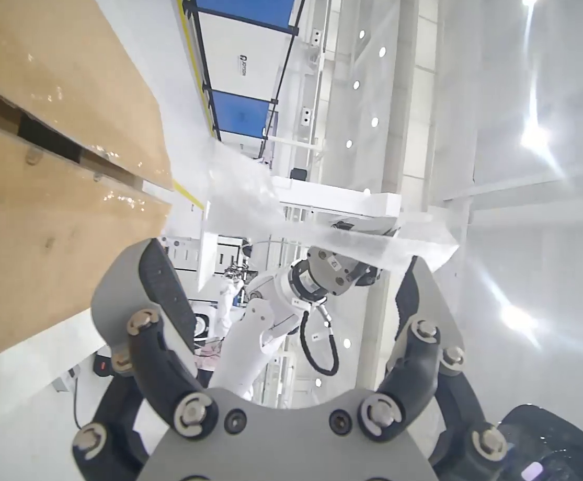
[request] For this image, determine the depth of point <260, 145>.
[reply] Roughly 5466 mm
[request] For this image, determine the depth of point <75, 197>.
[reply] Roughly 149 mm
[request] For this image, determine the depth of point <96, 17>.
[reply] Roughly 158 mm
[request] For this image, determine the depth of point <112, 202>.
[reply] Roughly 194 mm
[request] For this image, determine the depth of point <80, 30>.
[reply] Roughly 142 mm
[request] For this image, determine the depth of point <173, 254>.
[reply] Roughly 2878 mm
